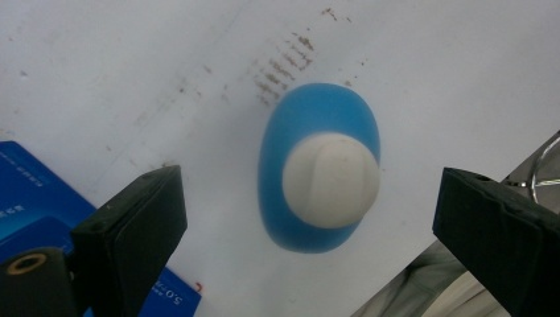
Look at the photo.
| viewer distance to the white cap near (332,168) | 8.3 centimetres |
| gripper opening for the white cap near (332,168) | 3.0 centimetres |
